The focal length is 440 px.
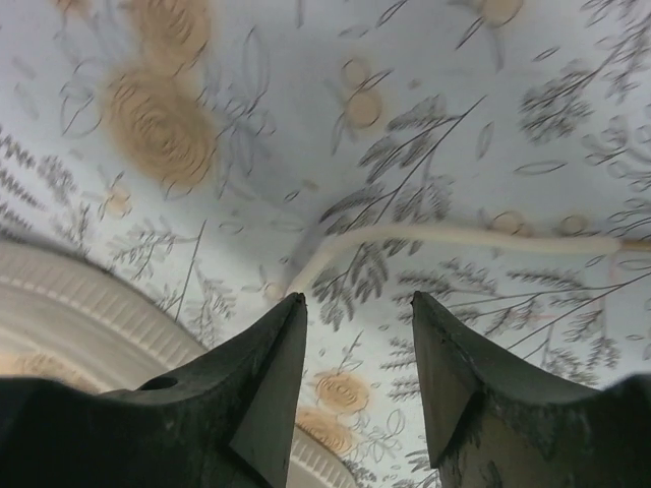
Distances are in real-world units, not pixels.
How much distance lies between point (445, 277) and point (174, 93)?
116mm

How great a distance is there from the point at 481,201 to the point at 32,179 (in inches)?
7.47

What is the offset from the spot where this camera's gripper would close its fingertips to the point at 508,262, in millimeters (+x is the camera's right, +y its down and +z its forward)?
(53, -13, 1)

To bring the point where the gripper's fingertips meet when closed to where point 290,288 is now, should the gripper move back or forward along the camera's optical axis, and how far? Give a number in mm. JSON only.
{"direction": "forward", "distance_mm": 38}

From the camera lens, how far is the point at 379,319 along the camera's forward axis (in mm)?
183

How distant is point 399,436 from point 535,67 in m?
0.181

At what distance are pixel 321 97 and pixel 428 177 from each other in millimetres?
43

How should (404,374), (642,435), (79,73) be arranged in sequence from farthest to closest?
(404,374) → (79,73) → (642,435)

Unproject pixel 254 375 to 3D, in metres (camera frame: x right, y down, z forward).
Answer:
(-0.013, 0.025, 0.084)

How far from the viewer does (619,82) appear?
0.111m

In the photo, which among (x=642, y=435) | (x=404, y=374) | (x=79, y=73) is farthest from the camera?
(x=404, y=374)

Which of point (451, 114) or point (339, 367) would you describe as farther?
point (339, 367)

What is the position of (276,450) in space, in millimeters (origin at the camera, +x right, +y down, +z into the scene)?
(-11, 47, 99)

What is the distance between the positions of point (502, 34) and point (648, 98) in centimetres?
4.3

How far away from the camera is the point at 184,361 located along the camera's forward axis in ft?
0.717

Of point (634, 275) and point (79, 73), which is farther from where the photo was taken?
point (79, 73)

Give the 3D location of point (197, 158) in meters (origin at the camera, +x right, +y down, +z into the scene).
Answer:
(-0.047, -0.032, 0.168)

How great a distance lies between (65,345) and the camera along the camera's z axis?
7.66 inches

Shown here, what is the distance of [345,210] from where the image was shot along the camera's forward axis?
15.9 centimetres

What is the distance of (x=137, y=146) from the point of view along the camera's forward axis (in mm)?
174

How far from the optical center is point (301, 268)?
0.180 meters

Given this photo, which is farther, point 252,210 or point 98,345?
point 98,345

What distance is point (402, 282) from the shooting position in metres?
0.168

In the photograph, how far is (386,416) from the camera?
215mm

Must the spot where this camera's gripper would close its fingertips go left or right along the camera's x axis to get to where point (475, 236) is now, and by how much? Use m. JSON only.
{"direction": "right", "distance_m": 0.040}

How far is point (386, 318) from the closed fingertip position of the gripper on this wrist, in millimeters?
37

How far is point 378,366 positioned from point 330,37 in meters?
0.136
